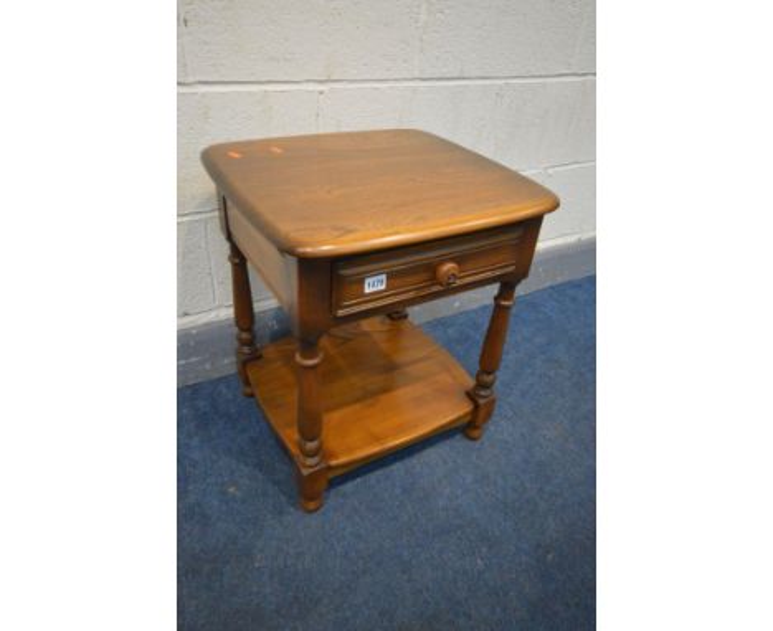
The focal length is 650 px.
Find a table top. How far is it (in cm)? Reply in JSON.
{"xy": [367, 189], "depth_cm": 96.8}
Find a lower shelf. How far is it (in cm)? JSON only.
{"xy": [367, 390], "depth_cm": 128.2}
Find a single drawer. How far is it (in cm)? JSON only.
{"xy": [423, 270], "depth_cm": 93.8}
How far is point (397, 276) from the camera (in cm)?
92.0
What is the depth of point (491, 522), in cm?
117.4
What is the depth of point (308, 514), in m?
1.154
